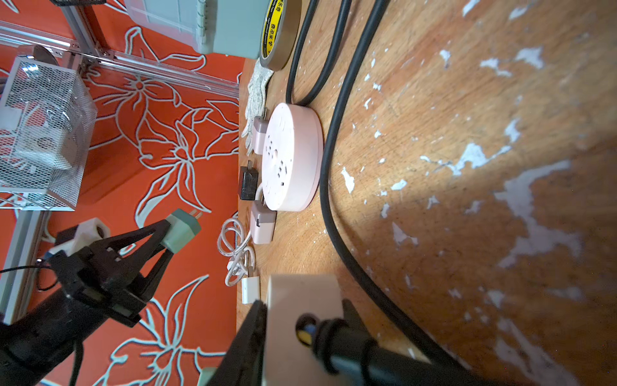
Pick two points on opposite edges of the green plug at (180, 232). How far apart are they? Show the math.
Physical span ~ 4.3 cm
Edges: (166, 218), (189, 241)
Span in pixels = sqrt((189 - 166)**2 + (241 - 218)**2) = 33 px
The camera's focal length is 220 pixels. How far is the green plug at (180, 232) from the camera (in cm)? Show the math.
Depth = focal length * physical span / span in pixels = 220 * 4.3 / 33 = 28.7 cm
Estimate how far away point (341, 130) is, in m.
0.168
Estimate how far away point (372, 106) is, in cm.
13.7
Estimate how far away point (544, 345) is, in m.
0.064
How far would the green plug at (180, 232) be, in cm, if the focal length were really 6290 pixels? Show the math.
Depth = focal length * physical span / span in pixels = 6290 * 4.3 / 33 = 819.6 cm
